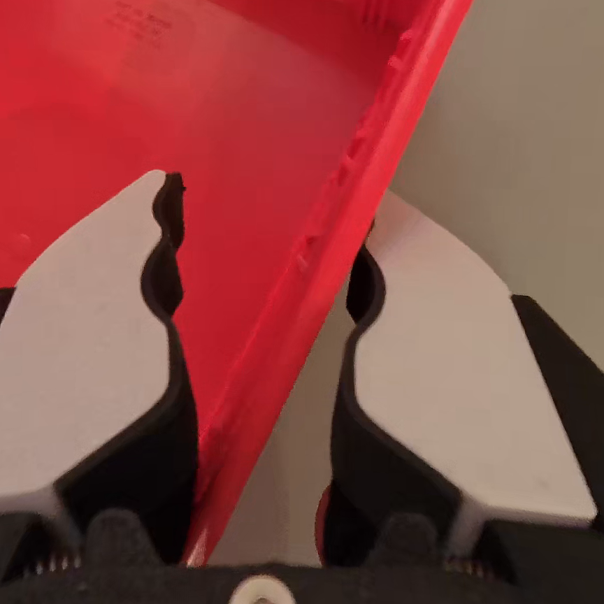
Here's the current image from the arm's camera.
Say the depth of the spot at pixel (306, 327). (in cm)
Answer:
9.8
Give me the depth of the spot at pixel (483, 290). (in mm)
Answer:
96
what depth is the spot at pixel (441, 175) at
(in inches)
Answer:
7.5
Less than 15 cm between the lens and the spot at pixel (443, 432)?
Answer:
Yep
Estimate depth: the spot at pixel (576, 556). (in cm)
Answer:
6.5
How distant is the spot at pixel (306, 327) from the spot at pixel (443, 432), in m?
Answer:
0.031
